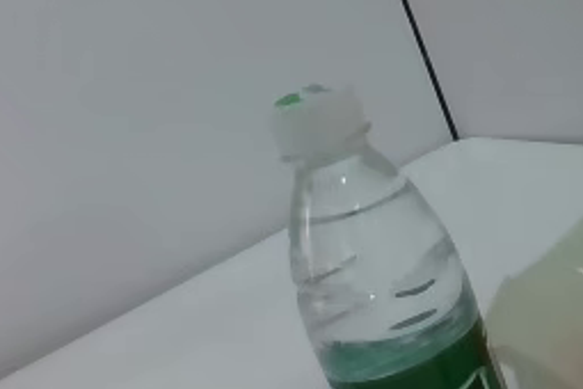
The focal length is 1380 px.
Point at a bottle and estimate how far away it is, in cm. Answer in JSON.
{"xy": [389, 307], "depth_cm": 47.3}
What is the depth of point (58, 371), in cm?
86.1
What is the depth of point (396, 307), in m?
0.473
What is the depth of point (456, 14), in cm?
100.9
